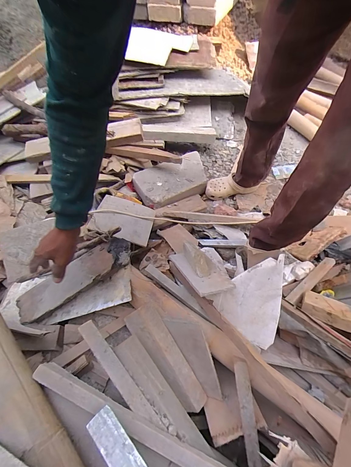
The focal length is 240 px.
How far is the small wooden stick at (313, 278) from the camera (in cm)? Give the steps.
Edges: (289, 302), (333, 259)
Real size: about 19.0 cm
Apparent size = sqrt((333 - 289)^2 + (302 - 259)^2) = 62 px
Depth = focal length * real size / apparent size = 240 * 19.0 / 62 = 73.5 cm
